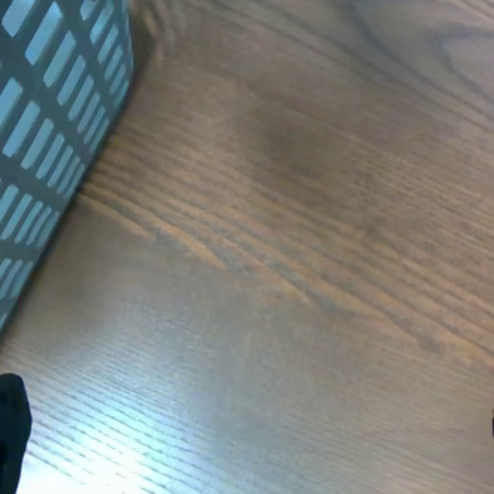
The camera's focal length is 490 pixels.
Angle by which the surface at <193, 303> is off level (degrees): 0
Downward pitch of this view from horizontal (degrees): 82
